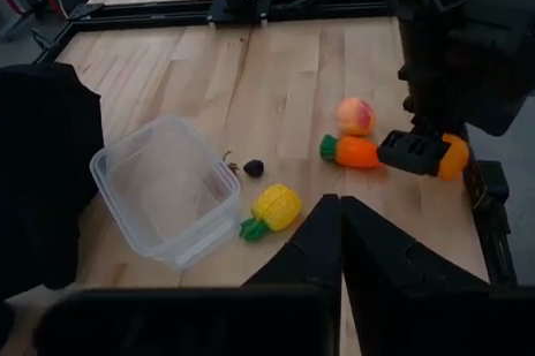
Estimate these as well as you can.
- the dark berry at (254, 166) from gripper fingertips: 39.9 cm
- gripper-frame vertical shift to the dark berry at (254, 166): 13.4 cm down
